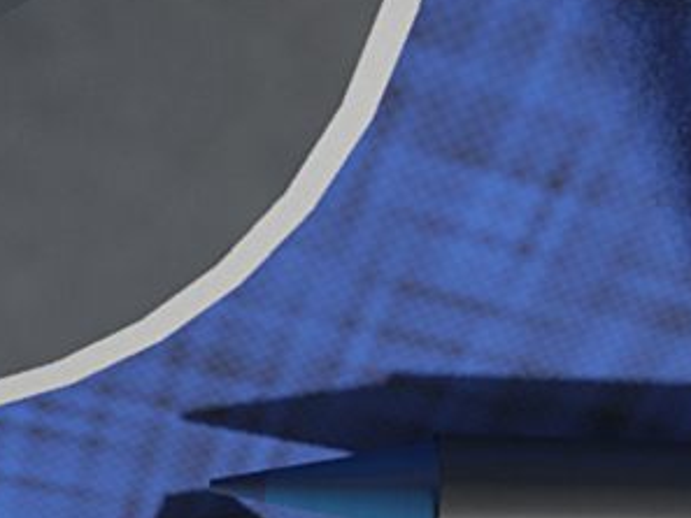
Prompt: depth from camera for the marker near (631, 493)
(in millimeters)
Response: Approx. 151 millimeters

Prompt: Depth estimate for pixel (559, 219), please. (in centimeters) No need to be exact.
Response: Approx. 14 centimeters

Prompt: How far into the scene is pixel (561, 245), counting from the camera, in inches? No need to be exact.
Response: Approx. 6 inches

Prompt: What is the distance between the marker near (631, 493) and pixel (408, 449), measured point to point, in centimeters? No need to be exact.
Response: Approx. 3 centimeters

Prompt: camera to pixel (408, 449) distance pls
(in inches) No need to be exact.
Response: Approx. 6 inches

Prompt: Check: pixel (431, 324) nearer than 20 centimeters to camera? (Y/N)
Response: Y

